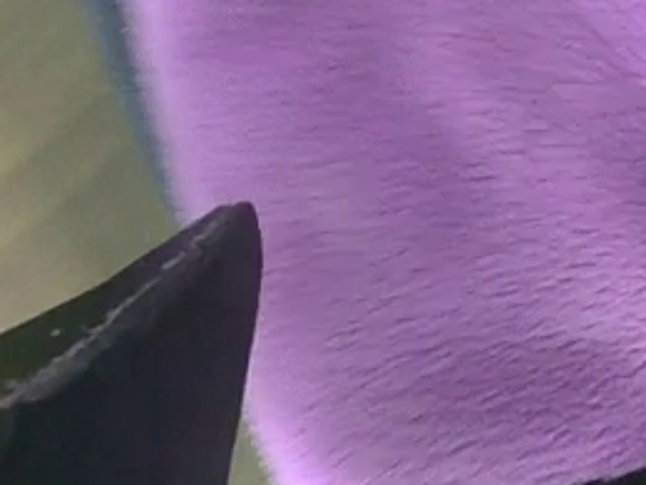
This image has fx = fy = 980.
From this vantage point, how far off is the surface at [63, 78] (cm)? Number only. 23.0
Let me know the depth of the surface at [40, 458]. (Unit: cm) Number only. 8.6
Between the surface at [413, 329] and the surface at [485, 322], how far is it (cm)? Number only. 1.4
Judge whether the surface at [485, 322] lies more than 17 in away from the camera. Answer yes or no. No.
